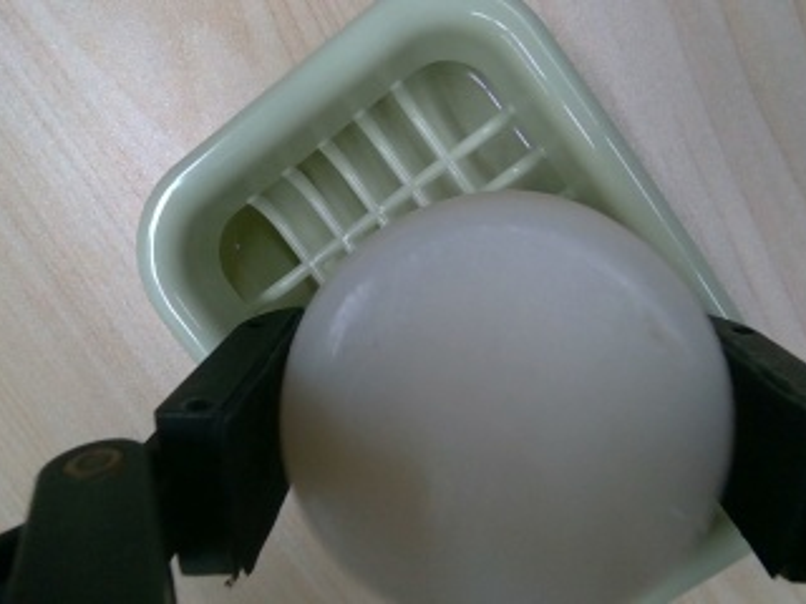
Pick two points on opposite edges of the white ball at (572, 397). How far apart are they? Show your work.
Physical size ≈ 6.0 cm
Edge pixels: (283, 397), (729, 397)
Apparent size = 729 - 283 = 446 px
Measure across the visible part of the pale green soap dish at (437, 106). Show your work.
Physical size ≈ 8.2 cm
Edge pixels: (156, 190), (631, 152)
Apparent size = sqrt((631 - 156)^2 + (190 - 152)^2) = 477 px
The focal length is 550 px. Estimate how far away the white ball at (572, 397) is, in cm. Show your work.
Distance = focal length * physical size / apparent size = 550 * 6.0 / 446 = 7.4 cm
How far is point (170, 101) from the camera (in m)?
0.12
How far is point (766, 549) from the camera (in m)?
0.07
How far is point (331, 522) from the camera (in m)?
0.07
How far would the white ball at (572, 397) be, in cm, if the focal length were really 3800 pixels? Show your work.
Distance = focal length * physical size / apparent size = 3800 * 6.0 / 446 = 51.1 cm
